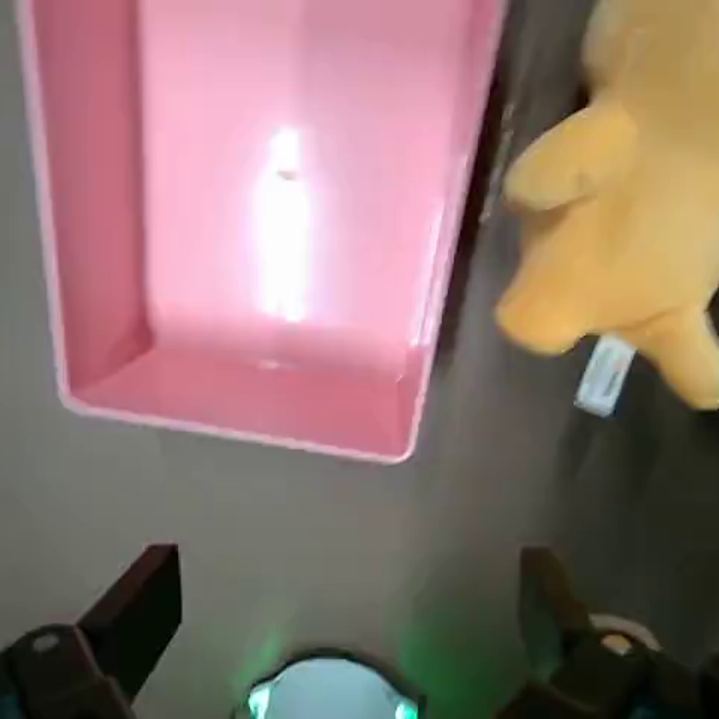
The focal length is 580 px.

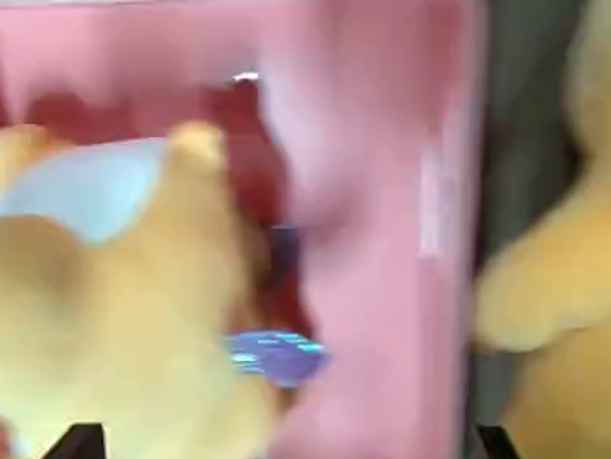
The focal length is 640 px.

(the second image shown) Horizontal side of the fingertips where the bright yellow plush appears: left
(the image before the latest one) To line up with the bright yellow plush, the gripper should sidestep right.
